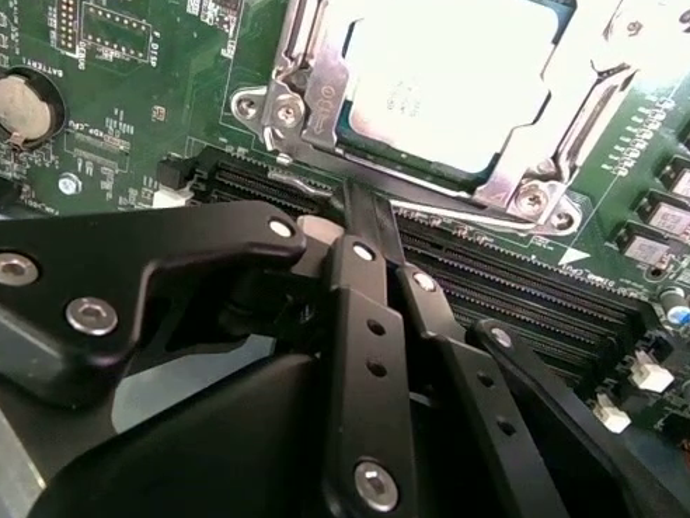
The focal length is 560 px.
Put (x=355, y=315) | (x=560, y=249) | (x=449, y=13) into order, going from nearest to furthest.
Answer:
(x=355, y=315)
(x=449, y=13)
(x=560, y=249)

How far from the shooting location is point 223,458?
0.224 feet

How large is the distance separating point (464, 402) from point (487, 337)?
0.034m

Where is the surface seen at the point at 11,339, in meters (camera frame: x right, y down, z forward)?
(-0.041, 0.010, 0.066)

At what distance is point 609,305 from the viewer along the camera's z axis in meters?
0.168

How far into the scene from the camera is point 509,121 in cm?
14.0

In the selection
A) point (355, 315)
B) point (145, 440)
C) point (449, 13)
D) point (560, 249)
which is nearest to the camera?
point (145, 440)

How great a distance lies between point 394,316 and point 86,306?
5.3cm

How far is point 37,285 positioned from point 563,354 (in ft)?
0.517

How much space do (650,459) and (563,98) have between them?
129 mm

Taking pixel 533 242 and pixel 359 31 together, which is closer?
pixel 359 31

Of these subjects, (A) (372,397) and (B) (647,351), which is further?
(B) (647,351)

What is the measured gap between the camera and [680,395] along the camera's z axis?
187 mm

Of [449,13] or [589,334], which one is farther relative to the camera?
[589,334]

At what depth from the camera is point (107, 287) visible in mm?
77

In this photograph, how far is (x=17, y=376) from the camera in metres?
0.068

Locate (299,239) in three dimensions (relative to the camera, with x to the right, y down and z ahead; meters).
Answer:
(-0.009, -0.004, 0.114)

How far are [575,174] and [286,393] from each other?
0.104m

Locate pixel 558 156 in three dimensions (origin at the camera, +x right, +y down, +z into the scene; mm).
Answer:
(55, -26, 145)

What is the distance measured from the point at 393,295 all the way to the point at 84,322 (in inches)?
2.76

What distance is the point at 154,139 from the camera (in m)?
0.166

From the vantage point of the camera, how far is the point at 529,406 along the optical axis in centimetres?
10.8

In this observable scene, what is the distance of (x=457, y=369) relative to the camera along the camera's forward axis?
0.321 ft
